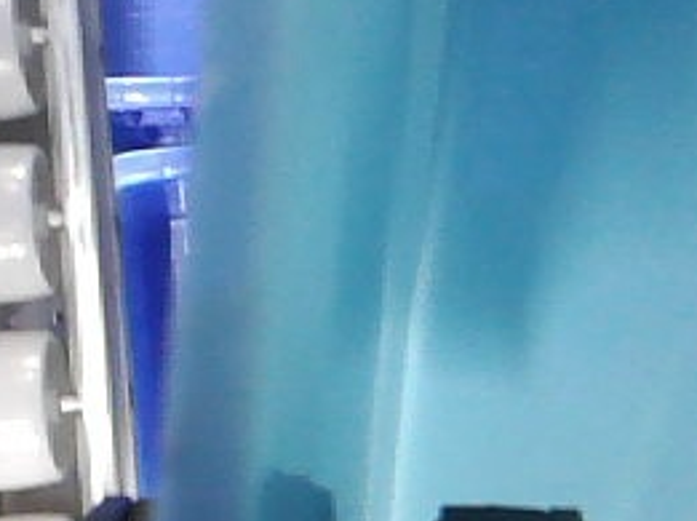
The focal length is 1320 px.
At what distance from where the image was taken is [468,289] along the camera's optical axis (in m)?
0.185

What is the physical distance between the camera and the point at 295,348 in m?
0.120

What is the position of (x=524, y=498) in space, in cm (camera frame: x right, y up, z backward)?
(2.5, -3.4, -18.8)

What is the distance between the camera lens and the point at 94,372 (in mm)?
255

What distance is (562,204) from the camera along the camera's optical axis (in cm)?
18.0

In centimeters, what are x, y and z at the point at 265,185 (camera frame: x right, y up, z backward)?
(-0.8, 0.7, -12.1)

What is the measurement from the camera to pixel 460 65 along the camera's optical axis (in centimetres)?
18.4

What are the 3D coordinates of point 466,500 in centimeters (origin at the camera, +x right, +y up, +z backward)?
(1.6, -3.4, -18.3)

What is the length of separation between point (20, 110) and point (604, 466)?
133 mm

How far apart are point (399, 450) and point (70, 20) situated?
0.391 feet

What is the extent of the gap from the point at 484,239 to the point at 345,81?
49 mm

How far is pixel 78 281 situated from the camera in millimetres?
255

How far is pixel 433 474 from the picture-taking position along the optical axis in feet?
0.616

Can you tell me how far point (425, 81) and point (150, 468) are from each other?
0.390ft

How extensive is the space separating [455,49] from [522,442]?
5.5 cm

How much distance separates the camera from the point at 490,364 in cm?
18.4

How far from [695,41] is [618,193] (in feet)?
0.071

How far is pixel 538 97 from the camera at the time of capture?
179mm
